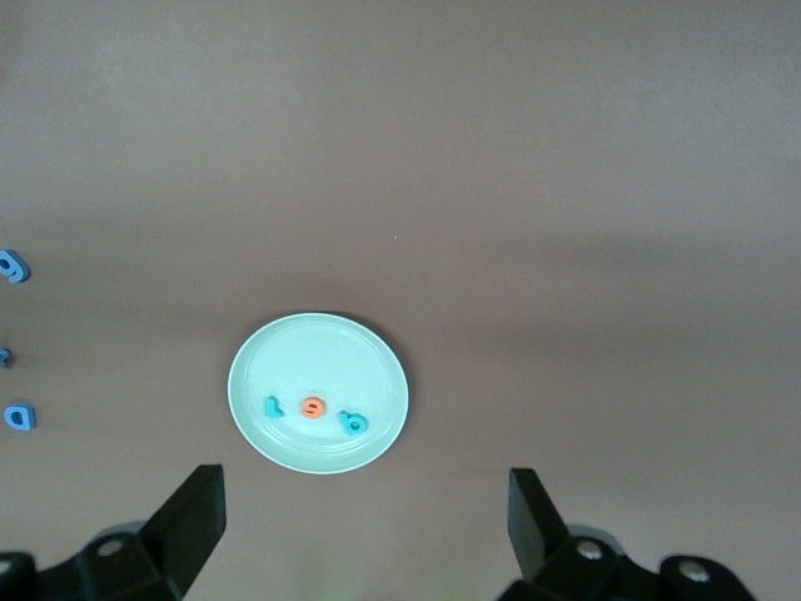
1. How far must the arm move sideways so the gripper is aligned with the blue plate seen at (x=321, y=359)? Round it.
Left 8 cm.
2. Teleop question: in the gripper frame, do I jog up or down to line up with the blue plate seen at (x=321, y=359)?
Down.
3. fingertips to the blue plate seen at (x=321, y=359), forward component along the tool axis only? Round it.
37 cm.
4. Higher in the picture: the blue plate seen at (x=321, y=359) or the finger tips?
The blue plate seen at (x=321, y=359).
